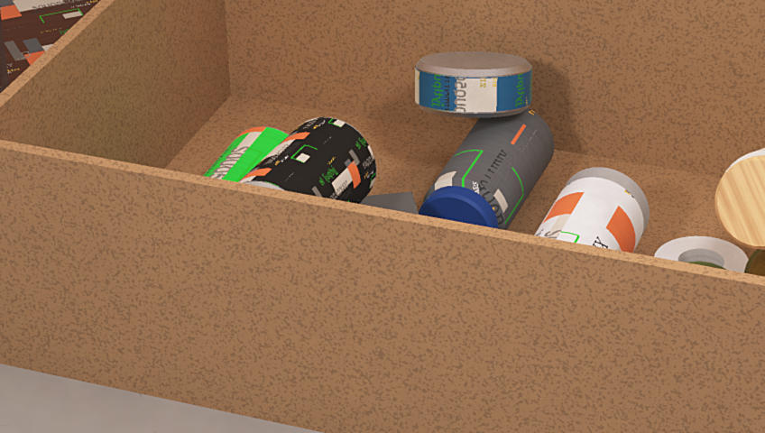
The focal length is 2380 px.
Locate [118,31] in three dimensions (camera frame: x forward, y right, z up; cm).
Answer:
(168.9, -18.8, 13.2)

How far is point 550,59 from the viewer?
1.778 meters

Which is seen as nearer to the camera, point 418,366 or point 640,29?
point 418,366

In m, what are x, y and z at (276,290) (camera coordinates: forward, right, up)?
(1.474, -0.066, -0.046)

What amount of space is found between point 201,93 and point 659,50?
360 mm

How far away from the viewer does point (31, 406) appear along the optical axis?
154.9 centimetres

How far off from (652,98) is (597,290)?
0.406m

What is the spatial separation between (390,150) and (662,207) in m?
0.220

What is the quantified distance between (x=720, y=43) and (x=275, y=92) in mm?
369

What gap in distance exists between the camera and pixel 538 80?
1791 mm

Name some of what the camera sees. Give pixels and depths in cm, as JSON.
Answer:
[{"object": "can", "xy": [473, 84], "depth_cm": 168.8}]

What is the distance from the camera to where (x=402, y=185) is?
177.5cm

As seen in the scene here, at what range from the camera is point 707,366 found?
138.4 centimetres

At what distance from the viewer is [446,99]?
5.566 feet

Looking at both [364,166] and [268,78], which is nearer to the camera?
[364,166]

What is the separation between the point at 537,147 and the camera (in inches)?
67.99

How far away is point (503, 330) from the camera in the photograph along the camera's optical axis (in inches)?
56.10

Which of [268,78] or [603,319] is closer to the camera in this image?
[603,319]
